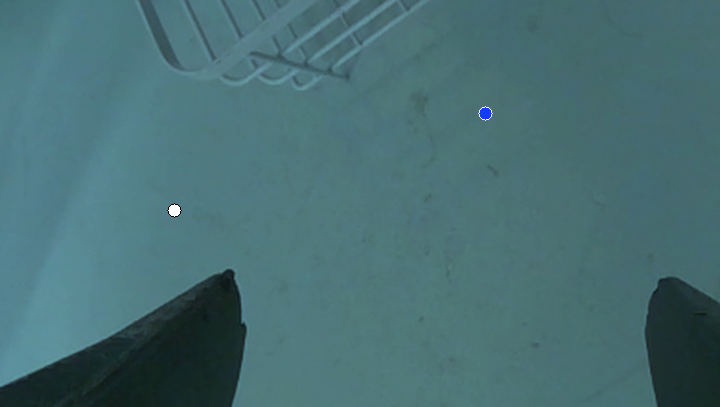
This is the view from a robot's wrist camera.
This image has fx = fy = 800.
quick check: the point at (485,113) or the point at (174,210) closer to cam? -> Closer: the point at (485,113)
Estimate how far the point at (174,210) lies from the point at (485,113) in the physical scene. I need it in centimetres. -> I'd say 19.7 cm.
